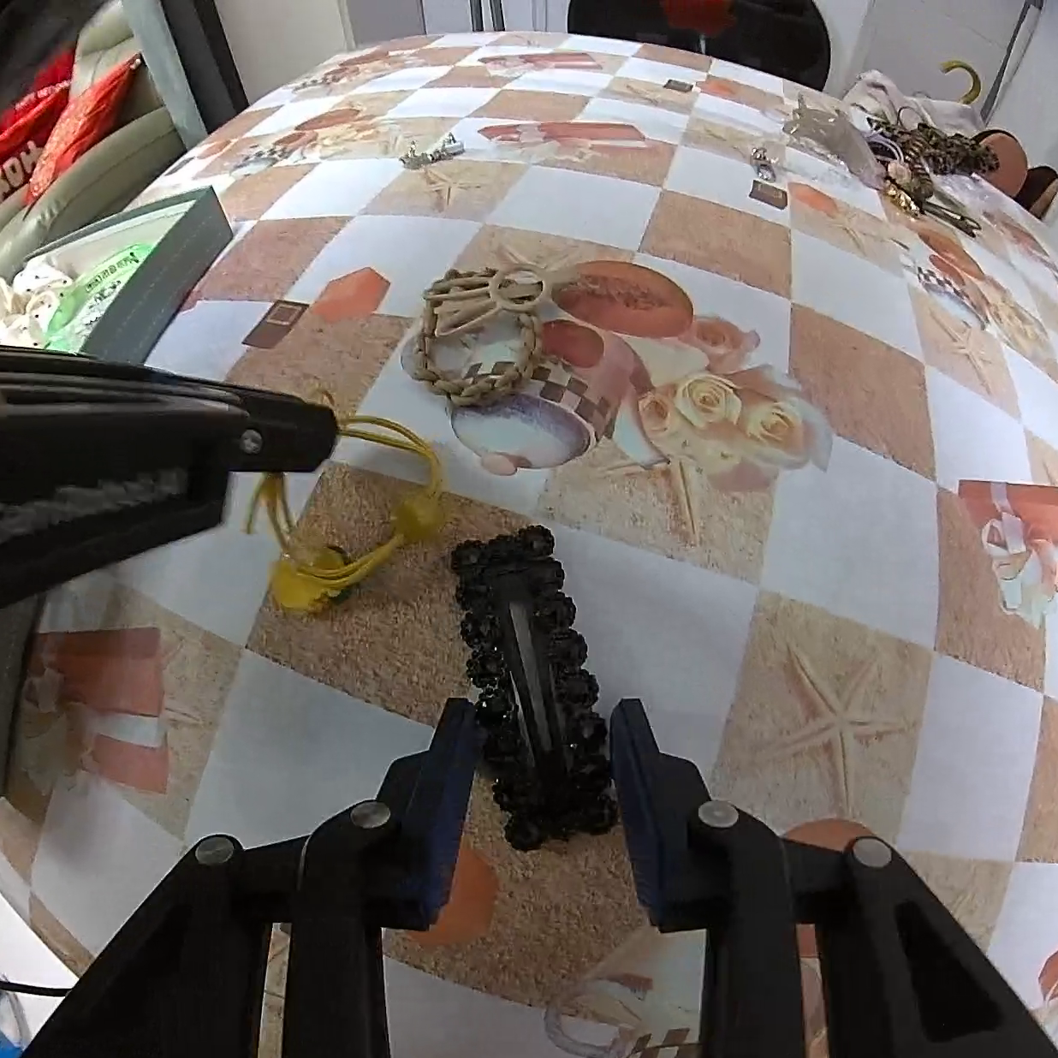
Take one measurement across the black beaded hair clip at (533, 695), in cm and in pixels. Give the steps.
True size ≈ 7.9 cm
Opposite edges: (501, 534), (562, 838)
Size in the image = sqrt((562 - 501)^2 + (838 - 534)^2) = 310 px
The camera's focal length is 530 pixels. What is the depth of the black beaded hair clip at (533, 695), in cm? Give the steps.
Distance from the camera = focal length * true size / size in the image = 530 * 7.9 / 310 = 13.5 cm
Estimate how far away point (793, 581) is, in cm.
13.9
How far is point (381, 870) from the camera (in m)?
0.067
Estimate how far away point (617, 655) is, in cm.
13.3
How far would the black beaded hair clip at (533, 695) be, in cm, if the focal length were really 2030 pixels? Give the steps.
Distance from the camera = focal length * true size / size in the image = 2030 * 7.9 / 310 = 51.7 cm
